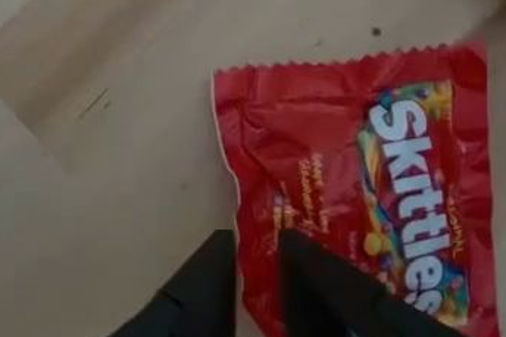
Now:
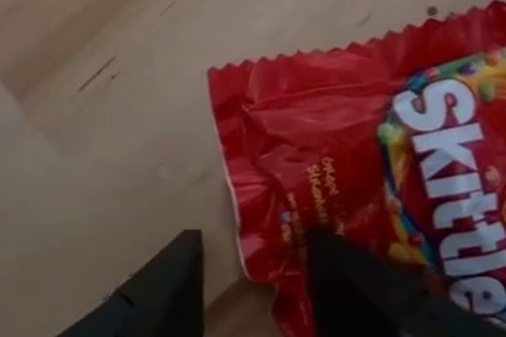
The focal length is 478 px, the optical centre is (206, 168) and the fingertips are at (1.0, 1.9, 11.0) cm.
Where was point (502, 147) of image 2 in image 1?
[445, 156]
